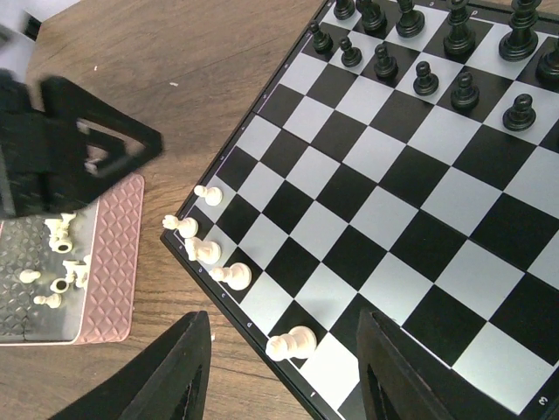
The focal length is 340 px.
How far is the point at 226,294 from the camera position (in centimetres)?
25.9

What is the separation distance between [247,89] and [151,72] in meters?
0.162

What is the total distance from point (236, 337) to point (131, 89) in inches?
13.21

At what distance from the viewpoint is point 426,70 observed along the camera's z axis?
20.9 centimetres

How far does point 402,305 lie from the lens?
0.200 metres

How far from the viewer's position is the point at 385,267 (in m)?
0.210

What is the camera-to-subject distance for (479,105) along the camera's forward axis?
20.9 cm

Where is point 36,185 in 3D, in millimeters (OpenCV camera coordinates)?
(-110, -11, 154)

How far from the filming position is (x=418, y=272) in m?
0.200

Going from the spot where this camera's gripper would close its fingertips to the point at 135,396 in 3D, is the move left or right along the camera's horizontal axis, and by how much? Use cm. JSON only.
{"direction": "left", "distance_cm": 2.4}

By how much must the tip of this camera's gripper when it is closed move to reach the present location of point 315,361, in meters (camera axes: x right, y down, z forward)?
(0.022, 0.061, 0.119)

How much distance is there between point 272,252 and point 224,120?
154mm

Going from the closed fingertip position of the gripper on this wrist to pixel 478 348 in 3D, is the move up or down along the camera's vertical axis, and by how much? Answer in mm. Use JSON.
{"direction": "down", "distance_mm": 38}

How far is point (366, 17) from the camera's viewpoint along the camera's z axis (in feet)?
0.830

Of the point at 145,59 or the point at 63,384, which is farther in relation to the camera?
the point at 145,59

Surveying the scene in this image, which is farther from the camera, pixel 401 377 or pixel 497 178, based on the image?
pixel 497 178

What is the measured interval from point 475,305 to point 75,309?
0.372 m

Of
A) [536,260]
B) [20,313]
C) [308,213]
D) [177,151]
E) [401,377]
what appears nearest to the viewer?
[401,377]

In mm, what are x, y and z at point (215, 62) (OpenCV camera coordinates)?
(-67, -158, 364)

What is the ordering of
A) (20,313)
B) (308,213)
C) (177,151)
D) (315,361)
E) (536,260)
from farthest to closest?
1. (20,313)
2. (177,151)
3. (308,213)
4. (315,361)
5. (536,260)

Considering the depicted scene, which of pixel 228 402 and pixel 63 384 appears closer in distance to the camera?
pixel 228 402

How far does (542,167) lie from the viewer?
185mm

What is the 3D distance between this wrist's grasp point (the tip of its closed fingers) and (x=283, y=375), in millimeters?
148

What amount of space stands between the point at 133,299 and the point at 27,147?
0.212 meters

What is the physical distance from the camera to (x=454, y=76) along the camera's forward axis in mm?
221

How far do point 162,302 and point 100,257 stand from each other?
0.223 feet

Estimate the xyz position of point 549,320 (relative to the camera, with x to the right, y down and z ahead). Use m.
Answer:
(0.135, 0.055, 0.167)
